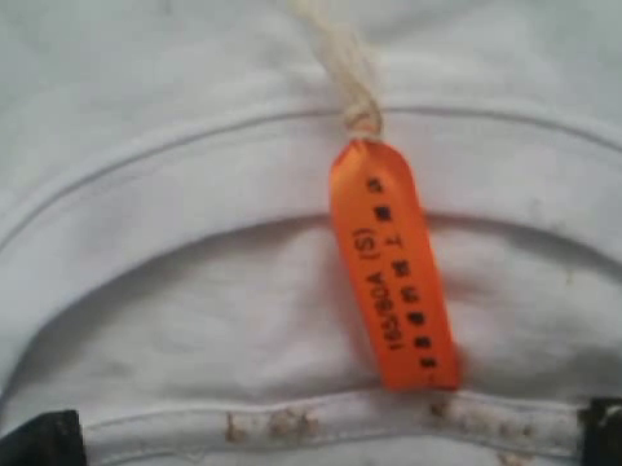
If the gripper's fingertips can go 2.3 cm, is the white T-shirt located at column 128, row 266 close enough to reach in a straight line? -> No.
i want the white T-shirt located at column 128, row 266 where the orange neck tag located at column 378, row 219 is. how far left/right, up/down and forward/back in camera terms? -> Right 4.6 cm; up 0.8 cm; back 1.1 cm.
